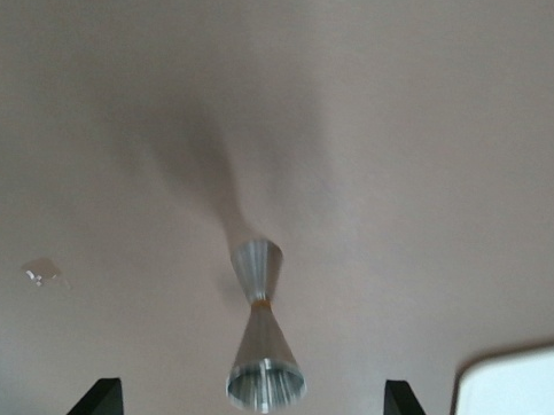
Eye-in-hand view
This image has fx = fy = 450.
The point at (29, 8) from the point at (431, 114), distance (cm)? Leave out the unit.

23.6

need distance the point at (513, 355) to the point at (380, 294)
Use cm. Leave out the unit.

19.3

What's the distance from my viewpoint to the point at (501, 272) (cm)? Leave out the unit.

38.0

Estimate the camera's range to the point at (513, 355). Use cm. Leave out the unit.

45.4

Camera-to-point at (29, 8) range (cm)? Leave out the unit.

23.4

How far does the point at (421, 320) lie from the point of view of this shot (cm)? Leave out the unit.

40.8

Which one is less deep in the scene, the point at (431, 114) or the point at (380, 294)?

point at (431, 114)

